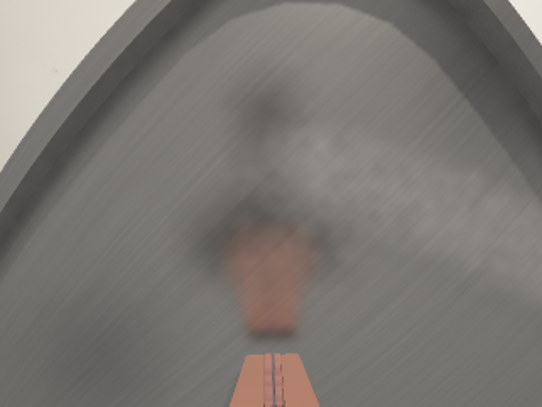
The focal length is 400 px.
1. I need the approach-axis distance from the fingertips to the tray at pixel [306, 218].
0.6cm
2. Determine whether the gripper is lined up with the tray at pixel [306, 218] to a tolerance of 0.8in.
No
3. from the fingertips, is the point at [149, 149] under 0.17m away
Yes
